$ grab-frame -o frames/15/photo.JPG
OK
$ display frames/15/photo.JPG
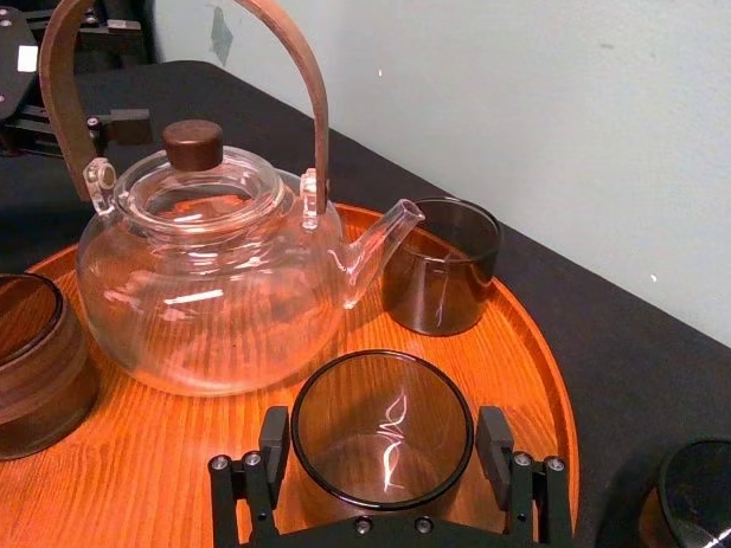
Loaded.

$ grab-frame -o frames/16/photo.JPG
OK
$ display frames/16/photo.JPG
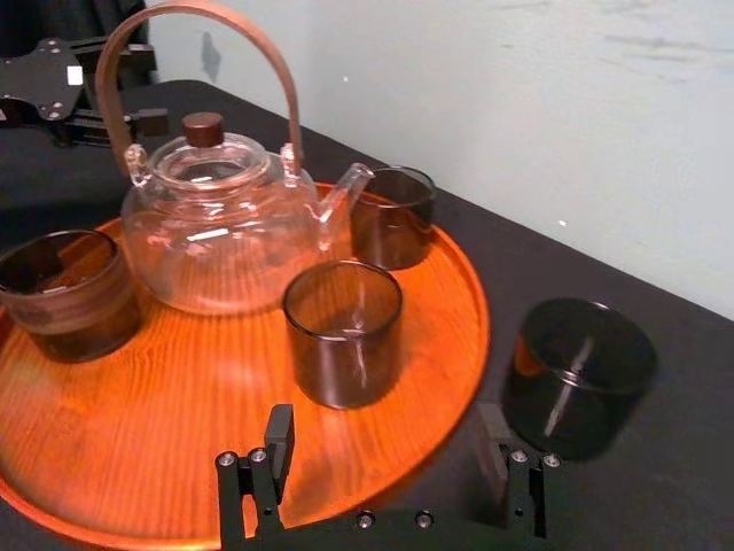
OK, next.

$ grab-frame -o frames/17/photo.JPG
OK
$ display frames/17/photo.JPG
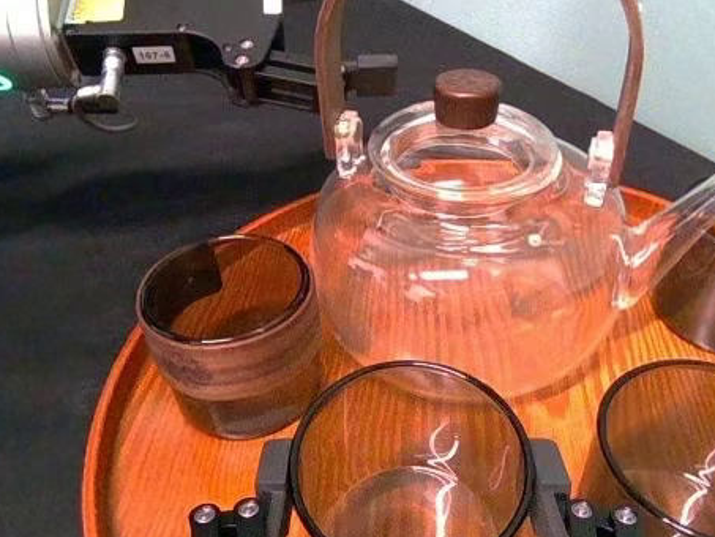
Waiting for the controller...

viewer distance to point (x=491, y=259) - 23 cm
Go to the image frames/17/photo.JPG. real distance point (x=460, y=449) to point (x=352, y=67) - 18 cm
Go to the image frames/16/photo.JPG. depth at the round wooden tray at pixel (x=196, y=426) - 25 cm
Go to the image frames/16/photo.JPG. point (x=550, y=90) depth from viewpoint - 36 cm
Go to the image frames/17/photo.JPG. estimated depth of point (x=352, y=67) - 29 cm
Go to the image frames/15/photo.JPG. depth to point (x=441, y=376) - 18 cm
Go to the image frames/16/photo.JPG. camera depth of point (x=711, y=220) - 32 cm
